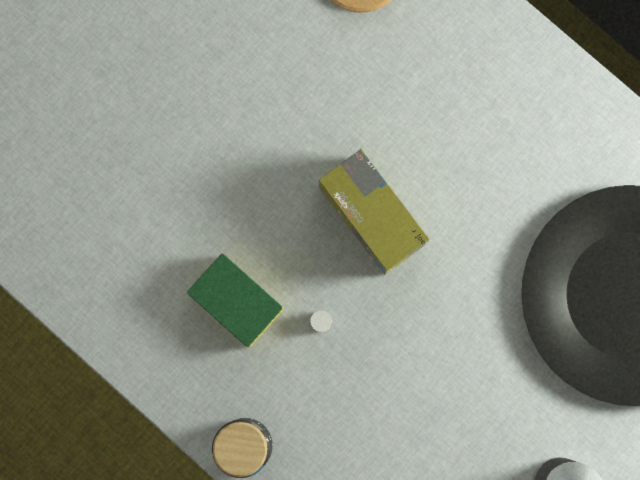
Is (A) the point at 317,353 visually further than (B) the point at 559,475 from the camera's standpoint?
Yes

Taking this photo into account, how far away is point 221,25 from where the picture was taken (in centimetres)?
175.6

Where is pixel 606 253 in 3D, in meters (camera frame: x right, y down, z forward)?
(0.344, 0.016, 1.722)

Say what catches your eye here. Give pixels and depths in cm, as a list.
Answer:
- sponge (235, 300): 168.9 cm
- jar (242, 447): 160.3 cm

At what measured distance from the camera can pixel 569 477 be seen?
1.56 meters

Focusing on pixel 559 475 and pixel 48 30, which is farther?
pixel 48 30

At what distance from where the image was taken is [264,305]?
1.69 meters

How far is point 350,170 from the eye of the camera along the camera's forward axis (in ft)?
5.47

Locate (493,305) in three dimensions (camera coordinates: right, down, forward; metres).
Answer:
(0.208, 0.079, 1.721)

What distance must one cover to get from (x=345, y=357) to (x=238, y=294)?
150 millimetres

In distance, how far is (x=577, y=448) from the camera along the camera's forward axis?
5.589ft

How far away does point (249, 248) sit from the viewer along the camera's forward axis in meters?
1.73

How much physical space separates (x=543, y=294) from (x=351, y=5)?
0.42 m

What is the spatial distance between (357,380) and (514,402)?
189 mm

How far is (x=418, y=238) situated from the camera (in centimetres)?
165.9

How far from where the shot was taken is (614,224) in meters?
1.72

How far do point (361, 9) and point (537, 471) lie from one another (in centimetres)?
59.1
